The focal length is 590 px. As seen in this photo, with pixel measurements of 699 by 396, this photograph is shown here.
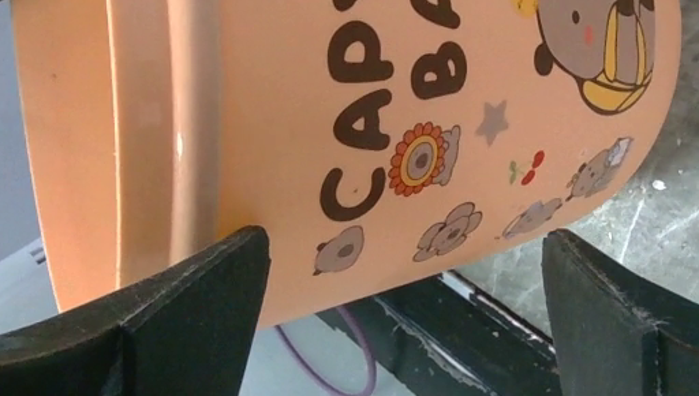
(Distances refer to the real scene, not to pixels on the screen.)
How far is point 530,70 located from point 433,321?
333 millimetres

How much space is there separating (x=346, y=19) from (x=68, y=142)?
21.3cm

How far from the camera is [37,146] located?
12.17 inches

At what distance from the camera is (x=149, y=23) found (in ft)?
0.399

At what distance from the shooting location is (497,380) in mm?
446

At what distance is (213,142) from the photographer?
13.1 centimetres

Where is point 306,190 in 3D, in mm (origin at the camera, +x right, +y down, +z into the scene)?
(-10, -2, 152)

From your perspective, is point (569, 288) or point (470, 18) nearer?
point (569, 288)

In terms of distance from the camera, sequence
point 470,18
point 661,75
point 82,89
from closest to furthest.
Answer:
1. point 470,18
2. point 661,75
3. point 82,89

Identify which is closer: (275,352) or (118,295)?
(118,295)

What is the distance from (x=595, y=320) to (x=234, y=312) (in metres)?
0.073

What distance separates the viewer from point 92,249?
29.2 cm

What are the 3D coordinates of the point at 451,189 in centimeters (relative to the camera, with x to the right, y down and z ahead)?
(3.2, -0.3, 18.2)

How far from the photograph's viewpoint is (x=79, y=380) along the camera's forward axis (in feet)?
0.248

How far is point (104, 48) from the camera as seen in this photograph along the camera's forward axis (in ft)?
1.008

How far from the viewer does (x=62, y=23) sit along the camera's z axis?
1.008 ft

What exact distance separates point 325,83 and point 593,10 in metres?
0.113

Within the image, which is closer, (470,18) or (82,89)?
(470,18)

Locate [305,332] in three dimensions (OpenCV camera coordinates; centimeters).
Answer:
(-4.1, 13.3, 60.8)

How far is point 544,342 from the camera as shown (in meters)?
0.412

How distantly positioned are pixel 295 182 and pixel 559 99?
0.329ft

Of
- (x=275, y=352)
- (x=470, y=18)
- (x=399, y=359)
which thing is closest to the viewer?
(x=470, y=18)
